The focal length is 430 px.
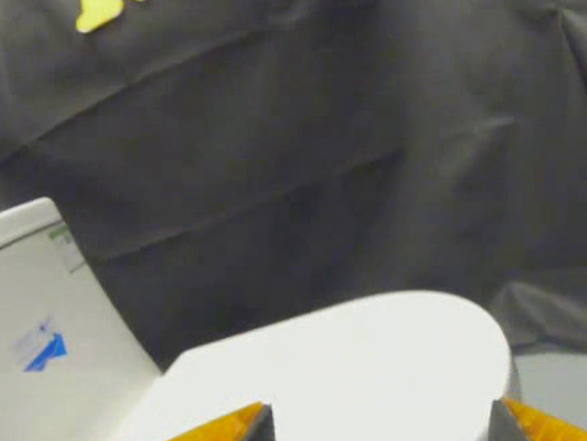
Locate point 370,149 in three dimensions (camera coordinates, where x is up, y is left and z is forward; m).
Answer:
(0.185, -0.168, 0.947)

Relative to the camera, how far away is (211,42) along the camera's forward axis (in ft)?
2.92

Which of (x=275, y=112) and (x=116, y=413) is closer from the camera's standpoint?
(x=116, y=413)

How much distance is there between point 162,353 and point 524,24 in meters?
1.36

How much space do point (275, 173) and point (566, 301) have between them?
77.7 cm

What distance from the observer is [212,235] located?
1051mm

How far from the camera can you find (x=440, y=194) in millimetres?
929

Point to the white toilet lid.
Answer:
(355,394)

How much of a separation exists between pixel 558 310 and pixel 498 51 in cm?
71.0

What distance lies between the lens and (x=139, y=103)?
3.127 ft

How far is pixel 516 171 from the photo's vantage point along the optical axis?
85.9cm

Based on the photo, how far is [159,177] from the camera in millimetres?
1012

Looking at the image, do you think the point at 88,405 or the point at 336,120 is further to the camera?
the point at 336,120

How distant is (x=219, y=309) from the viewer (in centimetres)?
112.1

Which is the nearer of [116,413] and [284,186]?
[116,413]

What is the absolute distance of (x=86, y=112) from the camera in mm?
969

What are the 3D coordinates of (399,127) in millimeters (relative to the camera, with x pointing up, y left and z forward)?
(240, -230, 923)

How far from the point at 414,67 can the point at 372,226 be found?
17.20 inches
